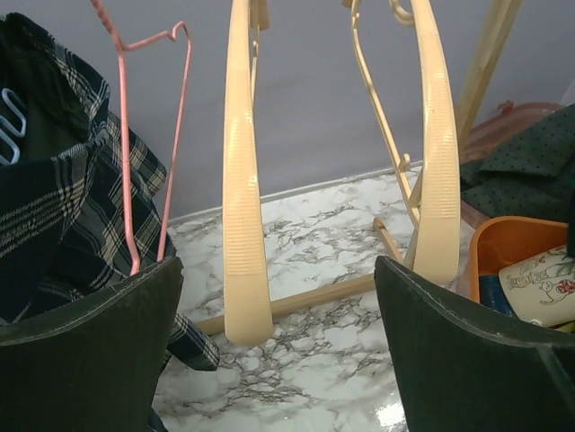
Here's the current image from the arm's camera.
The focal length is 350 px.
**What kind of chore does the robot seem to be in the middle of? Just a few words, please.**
Hanging up clothes

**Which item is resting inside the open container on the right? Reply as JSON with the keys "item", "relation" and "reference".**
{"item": "white patterned cloth", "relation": "in", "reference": "orange container"}

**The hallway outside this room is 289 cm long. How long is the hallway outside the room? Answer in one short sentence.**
The hallway is 289 cm long.

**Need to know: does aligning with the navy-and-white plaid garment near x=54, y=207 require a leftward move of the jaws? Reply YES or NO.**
YES

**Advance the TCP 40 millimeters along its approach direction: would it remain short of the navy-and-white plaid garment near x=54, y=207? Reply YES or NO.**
YES

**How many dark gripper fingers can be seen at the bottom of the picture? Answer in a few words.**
Two gripper fingers

